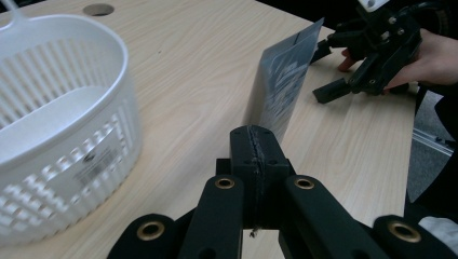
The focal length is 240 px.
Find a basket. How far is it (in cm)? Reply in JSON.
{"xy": [70, 137], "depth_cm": 12.7}
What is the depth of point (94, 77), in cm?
23.1
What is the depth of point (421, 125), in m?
1.266
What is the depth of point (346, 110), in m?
0.312
